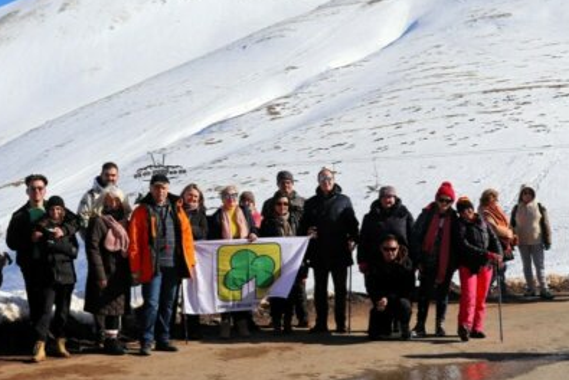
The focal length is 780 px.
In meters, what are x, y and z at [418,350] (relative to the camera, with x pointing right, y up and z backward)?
(1.51, -1.82, -9.09)

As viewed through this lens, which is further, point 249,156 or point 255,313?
point 249,156

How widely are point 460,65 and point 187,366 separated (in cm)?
3902

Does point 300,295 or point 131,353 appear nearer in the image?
point 131,353

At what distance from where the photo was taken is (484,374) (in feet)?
25.6

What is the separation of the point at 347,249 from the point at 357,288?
4.35 meters

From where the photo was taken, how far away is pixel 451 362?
27.8ft

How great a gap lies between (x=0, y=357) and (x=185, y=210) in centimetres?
282

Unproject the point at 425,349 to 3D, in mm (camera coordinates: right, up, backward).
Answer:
(1609, -1820, -9171)

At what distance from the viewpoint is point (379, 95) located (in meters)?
39.0

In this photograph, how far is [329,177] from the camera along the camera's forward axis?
34.5 feet

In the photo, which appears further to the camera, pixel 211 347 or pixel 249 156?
pixel 249 156

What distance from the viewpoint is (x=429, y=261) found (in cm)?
1027

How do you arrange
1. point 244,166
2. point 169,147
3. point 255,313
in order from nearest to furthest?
1. point 255,313
2. point 244,166
3. point 169,147

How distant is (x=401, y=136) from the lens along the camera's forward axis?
97.8ft

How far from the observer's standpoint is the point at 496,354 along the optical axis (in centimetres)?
877

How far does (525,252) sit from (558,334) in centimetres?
356

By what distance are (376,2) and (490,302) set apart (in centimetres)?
7038

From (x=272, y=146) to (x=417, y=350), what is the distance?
75.3 ft

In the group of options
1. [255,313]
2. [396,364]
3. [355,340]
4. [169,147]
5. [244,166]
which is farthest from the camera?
[169,147]

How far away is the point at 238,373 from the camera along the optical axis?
795 cm

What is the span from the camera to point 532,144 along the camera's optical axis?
25808 millimetres

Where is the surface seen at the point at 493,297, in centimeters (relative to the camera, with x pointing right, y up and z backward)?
(346, -178, -1334)
